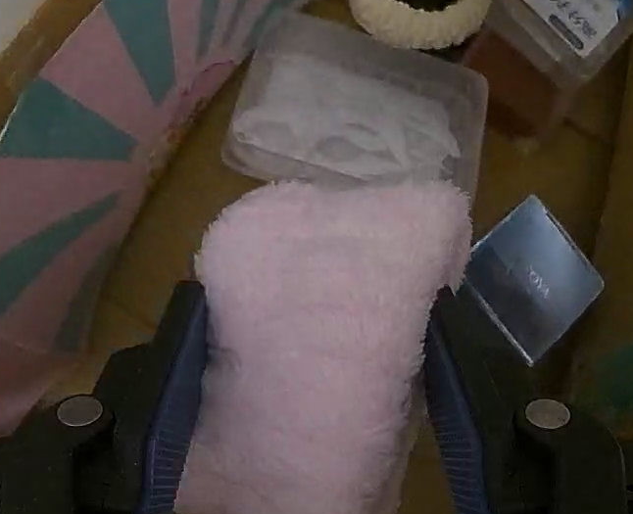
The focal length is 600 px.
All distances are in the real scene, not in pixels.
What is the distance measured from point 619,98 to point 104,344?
0.244 m

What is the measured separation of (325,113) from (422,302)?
12.2cm

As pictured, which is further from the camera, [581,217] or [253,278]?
[581,217]

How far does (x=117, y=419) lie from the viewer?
8.1 centimetres

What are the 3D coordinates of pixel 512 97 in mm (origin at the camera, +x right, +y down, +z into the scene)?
(81, -64, 231)

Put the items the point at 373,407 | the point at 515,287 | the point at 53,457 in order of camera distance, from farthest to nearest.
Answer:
the point at 515,287 > the point at 373,407 > the point at 53,457

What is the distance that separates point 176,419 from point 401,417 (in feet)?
0.133

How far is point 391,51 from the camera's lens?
22.1 cm

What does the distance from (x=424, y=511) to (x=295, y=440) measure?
117mm

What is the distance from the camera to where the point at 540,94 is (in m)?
0.230

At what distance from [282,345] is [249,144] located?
0.120 m

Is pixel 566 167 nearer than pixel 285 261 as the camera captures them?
No

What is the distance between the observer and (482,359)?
0.095 metres

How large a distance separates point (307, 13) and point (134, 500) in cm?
21.8

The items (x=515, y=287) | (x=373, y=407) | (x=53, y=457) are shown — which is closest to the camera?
(x=53, y=457)

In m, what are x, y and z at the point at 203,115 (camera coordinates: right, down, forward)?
(-0.044, -0.054, 0.225)

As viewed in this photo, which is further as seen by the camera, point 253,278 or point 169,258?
point 169,258

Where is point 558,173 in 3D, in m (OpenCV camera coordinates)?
(0.102, -0.033, 0.239)

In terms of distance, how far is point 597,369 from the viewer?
0.190 meters

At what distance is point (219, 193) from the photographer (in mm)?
220

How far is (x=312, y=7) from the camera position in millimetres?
241

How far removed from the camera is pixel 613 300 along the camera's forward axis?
19.9 centimetres

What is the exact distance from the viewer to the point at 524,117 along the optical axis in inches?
9.18
